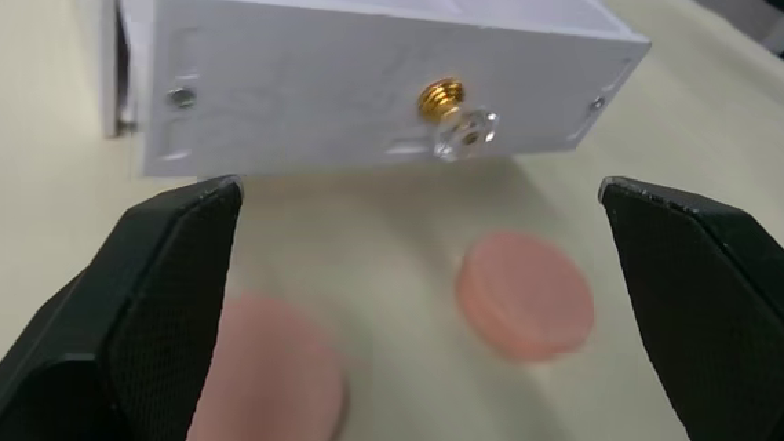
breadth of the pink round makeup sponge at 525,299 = 53 millimetres
